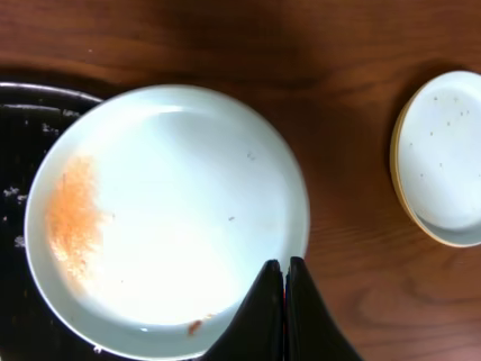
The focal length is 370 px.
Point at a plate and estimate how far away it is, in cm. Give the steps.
Pixel: (166, 207)
Edge pixels: (58, 315), (261, 117)
Apparent span = sqrt((261 - 58)**2 + (315 - 117)**2) = 284 px
Real span ~ 19.4 cm
Depth = focal length * real span / apparent span = 370 * 19.4 / 284 = 25.3 cm
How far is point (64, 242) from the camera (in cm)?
24.8
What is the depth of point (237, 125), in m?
0.271
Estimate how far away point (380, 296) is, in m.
0.363
